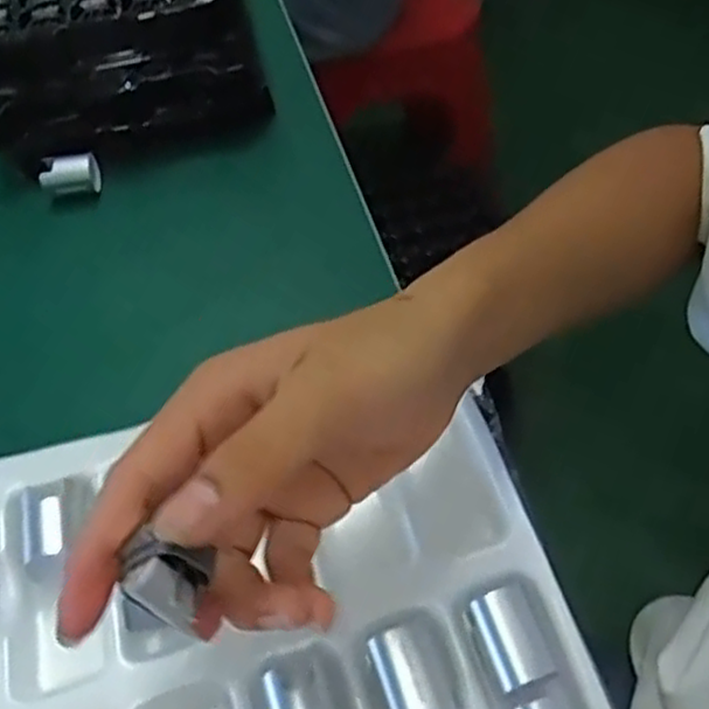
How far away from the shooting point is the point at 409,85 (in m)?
1.069

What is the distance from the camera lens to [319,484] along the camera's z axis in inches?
11.73

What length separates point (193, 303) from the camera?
62.0cm

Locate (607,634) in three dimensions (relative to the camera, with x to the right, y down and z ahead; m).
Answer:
(0.272, 0.297, 0.874)

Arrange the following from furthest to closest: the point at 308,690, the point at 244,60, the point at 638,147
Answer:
the point at 244,60 > the point at 638,147 > the point at 308,690

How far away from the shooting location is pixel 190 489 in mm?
237

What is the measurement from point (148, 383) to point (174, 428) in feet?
1.155

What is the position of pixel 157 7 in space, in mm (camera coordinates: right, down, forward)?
(-156, -274, 603)

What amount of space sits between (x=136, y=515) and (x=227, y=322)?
1.242 ft

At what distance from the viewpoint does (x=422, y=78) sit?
1.063 meters

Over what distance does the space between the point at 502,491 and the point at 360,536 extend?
0.068 metres

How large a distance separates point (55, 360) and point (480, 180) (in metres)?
0.607

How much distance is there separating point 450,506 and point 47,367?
0.322 m

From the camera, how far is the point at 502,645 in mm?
326

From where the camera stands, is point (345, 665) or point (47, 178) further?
point (47, 178)

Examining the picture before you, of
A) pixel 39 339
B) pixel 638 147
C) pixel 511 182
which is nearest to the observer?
pixel 638 147

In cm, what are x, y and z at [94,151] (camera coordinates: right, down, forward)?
(-20.0, -15.6, 59.8)

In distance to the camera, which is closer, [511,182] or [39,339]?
[39,339]

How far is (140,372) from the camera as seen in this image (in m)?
0.597

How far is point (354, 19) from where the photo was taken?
1.010 metres

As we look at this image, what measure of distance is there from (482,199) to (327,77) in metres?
0.285

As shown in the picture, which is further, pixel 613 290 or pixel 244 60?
pixel 244 60

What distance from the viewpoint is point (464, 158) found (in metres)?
0.978
